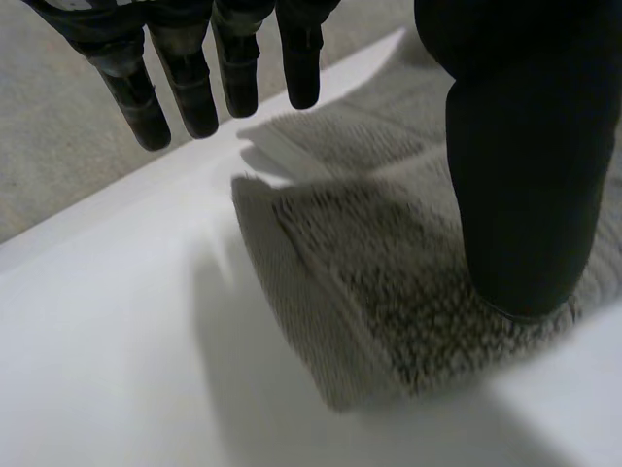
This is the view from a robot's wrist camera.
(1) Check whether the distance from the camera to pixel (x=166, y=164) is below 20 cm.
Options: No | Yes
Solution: No
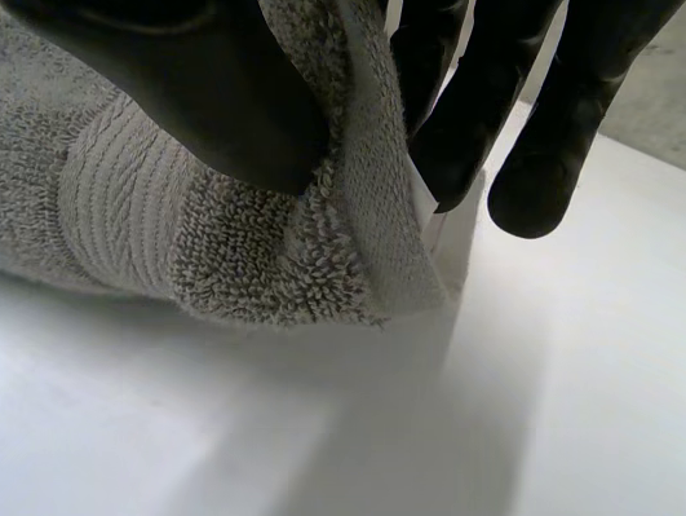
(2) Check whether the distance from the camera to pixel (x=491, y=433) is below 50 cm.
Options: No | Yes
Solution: Yes
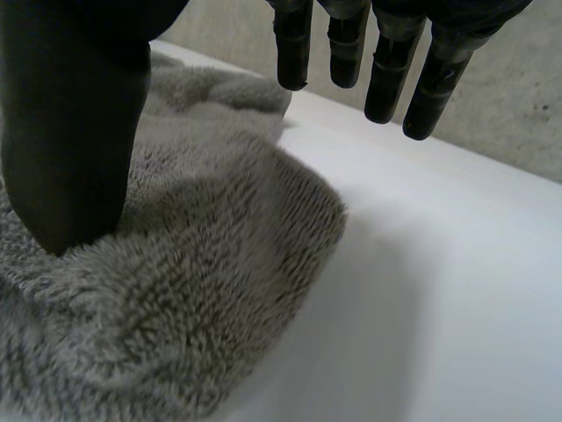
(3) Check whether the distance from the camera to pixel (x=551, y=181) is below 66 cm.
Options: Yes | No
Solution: Yes
